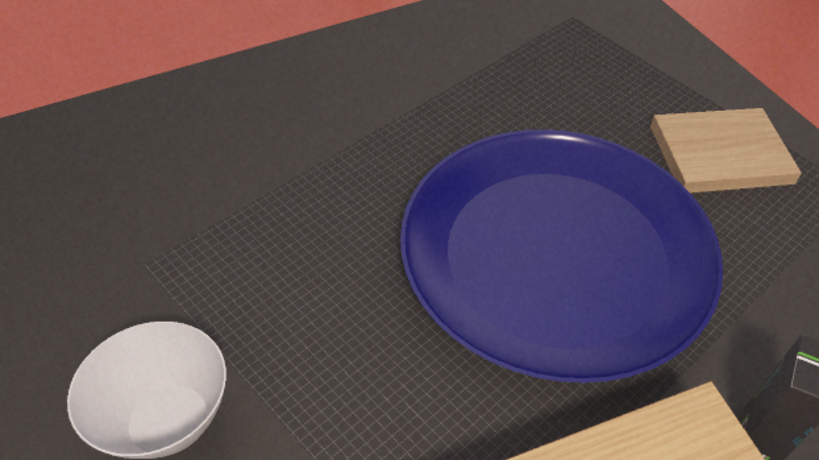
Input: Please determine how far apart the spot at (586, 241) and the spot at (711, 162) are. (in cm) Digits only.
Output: 16.1
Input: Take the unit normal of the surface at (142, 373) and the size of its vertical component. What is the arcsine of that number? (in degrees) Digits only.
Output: 26
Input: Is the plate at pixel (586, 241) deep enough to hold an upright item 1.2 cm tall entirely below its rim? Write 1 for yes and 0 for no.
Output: 1
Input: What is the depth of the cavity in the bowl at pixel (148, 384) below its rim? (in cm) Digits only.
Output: 5.1
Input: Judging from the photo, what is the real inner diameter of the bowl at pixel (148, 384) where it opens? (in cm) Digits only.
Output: 9.8
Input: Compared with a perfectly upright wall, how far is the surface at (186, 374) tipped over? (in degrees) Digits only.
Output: 27
